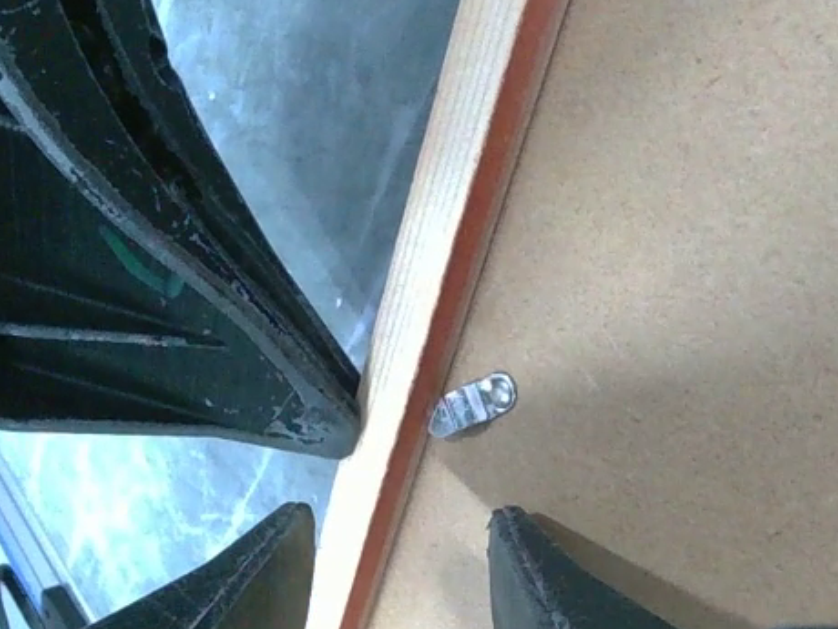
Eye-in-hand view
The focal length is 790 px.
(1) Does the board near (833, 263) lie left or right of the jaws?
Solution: Right
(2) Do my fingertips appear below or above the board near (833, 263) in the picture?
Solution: Below
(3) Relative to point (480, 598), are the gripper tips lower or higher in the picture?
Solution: Higher
